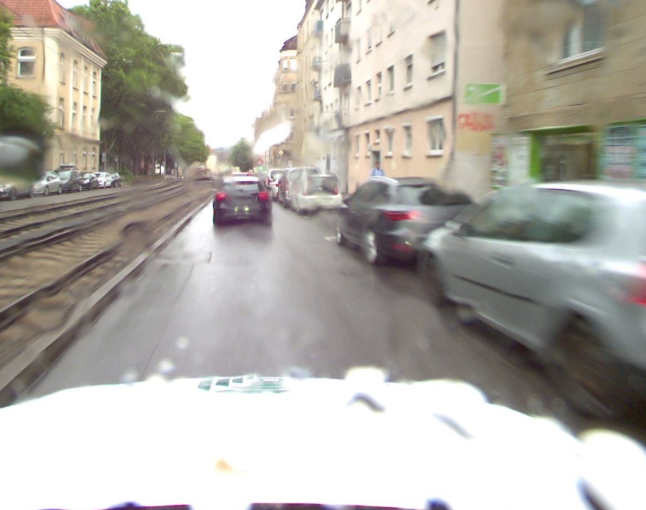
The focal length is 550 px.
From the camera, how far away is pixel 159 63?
66383mm

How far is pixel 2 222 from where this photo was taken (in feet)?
48.2

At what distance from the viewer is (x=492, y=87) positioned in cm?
1414

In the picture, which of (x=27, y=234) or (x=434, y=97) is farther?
(x=434, y=97)

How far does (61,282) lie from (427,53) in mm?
16526

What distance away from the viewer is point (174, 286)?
7.39 metres

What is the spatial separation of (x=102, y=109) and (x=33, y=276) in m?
66.4

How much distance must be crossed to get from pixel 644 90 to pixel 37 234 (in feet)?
39.9

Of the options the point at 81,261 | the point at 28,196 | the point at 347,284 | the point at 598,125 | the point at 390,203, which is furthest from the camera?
the point at 28,196

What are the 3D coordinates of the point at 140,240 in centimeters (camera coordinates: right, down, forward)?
(-418, -32, 1204)

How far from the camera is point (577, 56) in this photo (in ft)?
38.2

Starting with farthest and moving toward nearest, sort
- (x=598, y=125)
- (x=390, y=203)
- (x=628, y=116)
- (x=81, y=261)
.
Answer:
(x=598, y=125) → (x=628, y=116) → (x=81, y=261) → (x=390, y=203)

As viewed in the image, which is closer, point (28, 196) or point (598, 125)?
point (598, 125)

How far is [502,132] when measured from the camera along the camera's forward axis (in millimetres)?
14227

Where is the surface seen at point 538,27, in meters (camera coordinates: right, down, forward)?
(4.80, -5.16, 12.79)

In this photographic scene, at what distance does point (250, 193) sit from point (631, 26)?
30.7 feet

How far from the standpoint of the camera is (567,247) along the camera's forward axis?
4.07 meters

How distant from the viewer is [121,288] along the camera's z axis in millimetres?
6833

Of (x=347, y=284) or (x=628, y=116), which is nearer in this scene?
(x=347, y=284)

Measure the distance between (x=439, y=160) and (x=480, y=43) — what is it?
392cm

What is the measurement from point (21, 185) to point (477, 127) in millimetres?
22817

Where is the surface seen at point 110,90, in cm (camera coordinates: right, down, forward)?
(-2748, -2065, 6512)

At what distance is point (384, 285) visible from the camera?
8634mm
